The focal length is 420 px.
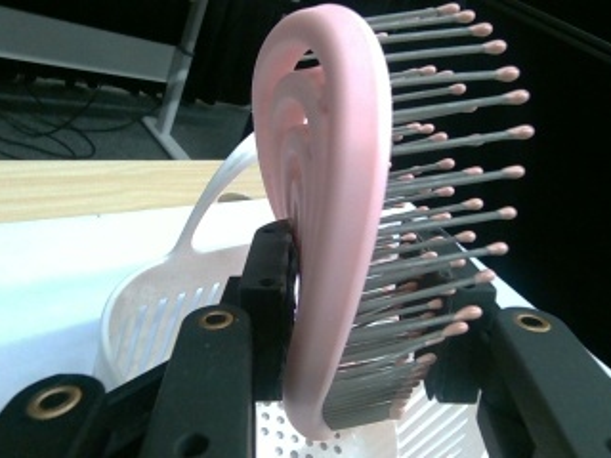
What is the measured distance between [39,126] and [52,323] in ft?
5.205

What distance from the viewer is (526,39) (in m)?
1.061

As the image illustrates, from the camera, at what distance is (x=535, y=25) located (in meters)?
1.039

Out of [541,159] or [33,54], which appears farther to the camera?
[33,54]

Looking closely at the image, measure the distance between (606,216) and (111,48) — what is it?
1.645m

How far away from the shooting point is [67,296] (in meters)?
0.230

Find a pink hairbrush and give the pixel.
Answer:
[333, 191]

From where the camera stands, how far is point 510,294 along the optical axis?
474mm

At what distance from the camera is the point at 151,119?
1.854 meters

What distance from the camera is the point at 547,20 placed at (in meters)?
1.027

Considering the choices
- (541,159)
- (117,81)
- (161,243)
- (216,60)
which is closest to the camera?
(161,243)

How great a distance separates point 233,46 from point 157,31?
61.8 cm

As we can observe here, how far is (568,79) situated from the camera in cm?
102.0

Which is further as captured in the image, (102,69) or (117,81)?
(117,81)

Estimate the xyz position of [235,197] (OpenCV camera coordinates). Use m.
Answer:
(-0.069, -0.031, 0.413)

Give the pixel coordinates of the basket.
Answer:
[155,313]

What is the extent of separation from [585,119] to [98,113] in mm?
1736

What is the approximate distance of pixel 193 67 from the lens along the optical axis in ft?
6.773

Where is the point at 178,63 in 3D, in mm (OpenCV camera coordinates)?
(-493, -643, 1615)
